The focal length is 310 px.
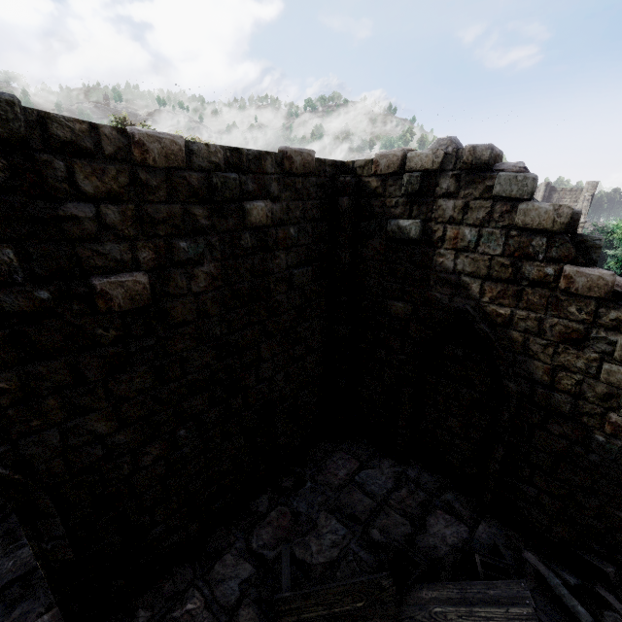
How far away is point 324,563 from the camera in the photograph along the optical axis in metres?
5.61

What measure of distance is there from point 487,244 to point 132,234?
212 inches

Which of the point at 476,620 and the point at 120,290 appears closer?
the point at 120,290

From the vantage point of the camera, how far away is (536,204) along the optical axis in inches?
187

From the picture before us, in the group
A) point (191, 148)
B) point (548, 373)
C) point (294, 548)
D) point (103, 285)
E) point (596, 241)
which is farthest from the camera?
point (294, 548)

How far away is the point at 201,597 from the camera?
5.10 m

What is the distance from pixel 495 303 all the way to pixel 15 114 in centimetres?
659

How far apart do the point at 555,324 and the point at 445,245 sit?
7.09 feet

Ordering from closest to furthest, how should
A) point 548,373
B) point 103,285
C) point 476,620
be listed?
point 103,285 < point 476,620 < point 548,373

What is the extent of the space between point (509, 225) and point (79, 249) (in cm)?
601

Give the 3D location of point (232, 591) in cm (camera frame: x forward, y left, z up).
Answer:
(518, 130, -467)

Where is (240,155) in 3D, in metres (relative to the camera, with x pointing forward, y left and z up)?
(4.53, 1.03, 2.27)

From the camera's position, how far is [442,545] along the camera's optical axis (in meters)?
5.89

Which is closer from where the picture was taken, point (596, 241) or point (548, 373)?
point (596, 241)

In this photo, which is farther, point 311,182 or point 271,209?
point 311,182

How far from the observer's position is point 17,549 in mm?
5559

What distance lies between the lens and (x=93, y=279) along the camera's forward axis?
3420 mm

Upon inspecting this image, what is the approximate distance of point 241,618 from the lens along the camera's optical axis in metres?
4.84

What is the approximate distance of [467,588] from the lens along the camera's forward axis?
15.6ft

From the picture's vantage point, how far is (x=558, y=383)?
517cm

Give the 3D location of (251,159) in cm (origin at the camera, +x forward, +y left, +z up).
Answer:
(470, 90, 228)

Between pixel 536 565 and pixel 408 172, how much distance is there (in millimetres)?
7458

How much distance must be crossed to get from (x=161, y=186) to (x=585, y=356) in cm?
658
